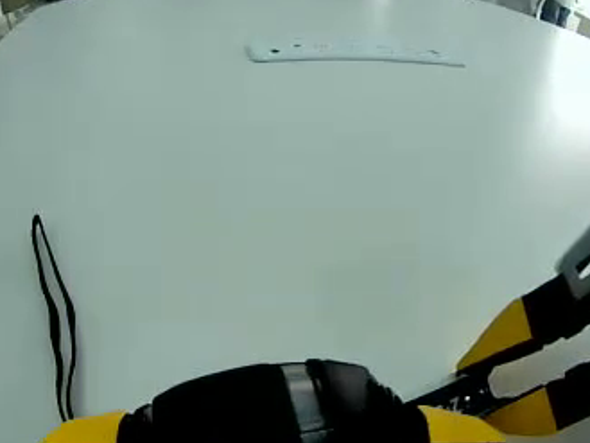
What's the z-distance of pixel <239, 201> from the camera?
Answer: ~243 mm.
What's the z-distance of pixel <526, 216> from the camera?
Answer: ~259 mm.
What's the z-distance of pixel <280, 300> from the camera?
Answer: ~196 mm.
What's the z-distance of pixel <347, 223> from the camera?
Answer: ~238 mm.
What's the z-distance of pixel <232, 174> from the camera?
Answer: ~261 mm.
What's the z-distance of pixel <494, 289> from the camera?
Answer: ~209 mm.
What's the length of the vector from pixel <347, 223> to pixel <526, 216>?
Answer: ~154 mm.
Give me the depth of pixel <63, 237>.
Answer: ~212 mm.
